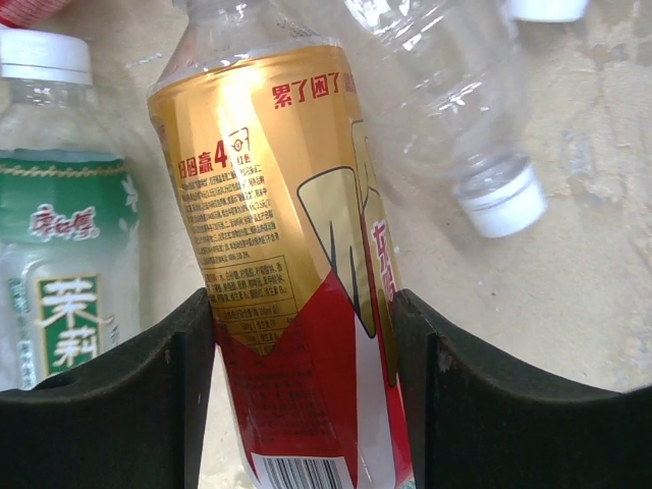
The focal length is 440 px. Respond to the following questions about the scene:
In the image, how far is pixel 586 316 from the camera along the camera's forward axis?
9.40 inches

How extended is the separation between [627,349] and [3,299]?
301 mm

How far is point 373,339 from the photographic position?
10.0cm

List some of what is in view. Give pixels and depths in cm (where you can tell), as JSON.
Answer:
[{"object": "green-labelled bottle", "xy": [55, 265], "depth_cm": 15.6}, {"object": "clear white-capped bottle", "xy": [442, 122]}, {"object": "gold-and-red labelled bottle", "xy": [279, 204], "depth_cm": 11.6}]

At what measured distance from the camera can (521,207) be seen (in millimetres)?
174

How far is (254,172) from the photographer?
11.6 centimetres

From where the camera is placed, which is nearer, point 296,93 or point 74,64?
point 296,93

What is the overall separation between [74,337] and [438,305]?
17.1 cm

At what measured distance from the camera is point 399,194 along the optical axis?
21.7cm

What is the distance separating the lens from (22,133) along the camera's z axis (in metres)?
0.15

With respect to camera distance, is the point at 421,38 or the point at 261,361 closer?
the point at 261,361

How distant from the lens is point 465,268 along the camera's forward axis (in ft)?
0.75

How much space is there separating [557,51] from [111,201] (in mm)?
203

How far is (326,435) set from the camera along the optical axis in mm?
122

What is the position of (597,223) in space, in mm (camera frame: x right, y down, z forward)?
(137, -10, 225)

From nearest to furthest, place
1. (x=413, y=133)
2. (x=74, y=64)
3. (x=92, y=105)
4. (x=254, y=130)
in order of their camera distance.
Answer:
(x=254, y=130) → (x=74, y=64) → (x=92, y=105) → (x=413, y=133)

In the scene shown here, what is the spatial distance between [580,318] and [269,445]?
0.628 ft

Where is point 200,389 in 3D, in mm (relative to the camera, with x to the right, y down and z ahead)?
(-20, 23, 68)
